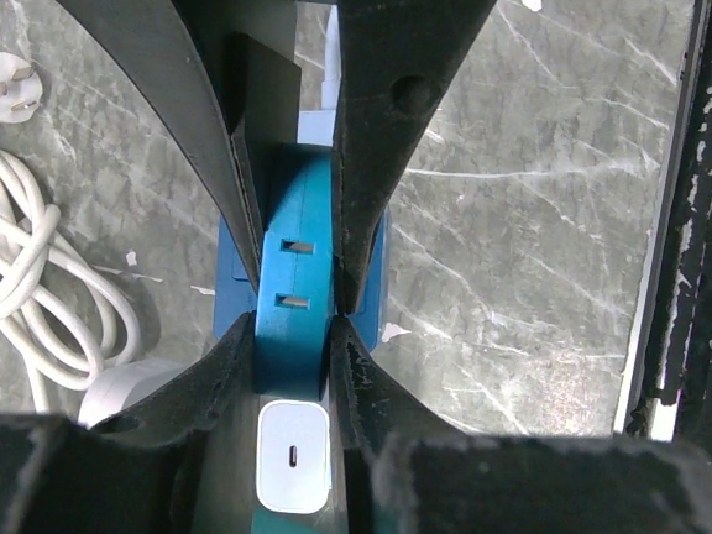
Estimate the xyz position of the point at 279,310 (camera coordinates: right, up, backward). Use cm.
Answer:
(-1.8, -1.0, -12.3)

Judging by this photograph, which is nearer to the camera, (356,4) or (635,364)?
(356,4)

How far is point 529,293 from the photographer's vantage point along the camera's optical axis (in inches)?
10.34

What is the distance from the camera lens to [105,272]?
284mm

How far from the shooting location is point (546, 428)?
0.260 m

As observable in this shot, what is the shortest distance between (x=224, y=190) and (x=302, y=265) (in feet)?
0.082

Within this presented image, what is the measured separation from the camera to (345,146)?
95 millimetres

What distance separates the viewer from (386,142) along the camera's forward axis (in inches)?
3.67

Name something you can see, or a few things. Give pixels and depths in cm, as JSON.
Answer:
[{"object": "blue socket block", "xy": [293, 210], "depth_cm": 12.4}, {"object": "plug", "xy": [5, 88], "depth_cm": 25.6}, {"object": "white charger", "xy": [293, 457], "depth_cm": 20.0}]

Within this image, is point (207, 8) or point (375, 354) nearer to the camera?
point (207, 8)

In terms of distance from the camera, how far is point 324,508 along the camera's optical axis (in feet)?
0.876

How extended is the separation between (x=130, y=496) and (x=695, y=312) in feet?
0.893

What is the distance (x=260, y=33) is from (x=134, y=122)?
0.694 ft

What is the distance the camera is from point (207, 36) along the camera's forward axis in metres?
0.081

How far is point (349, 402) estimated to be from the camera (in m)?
0.087

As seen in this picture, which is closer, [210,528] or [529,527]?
[529,527]

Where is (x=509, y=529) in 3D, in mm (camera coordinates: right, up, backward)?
(9, -15, -31)

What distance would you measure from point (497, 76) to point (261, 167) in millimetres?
193
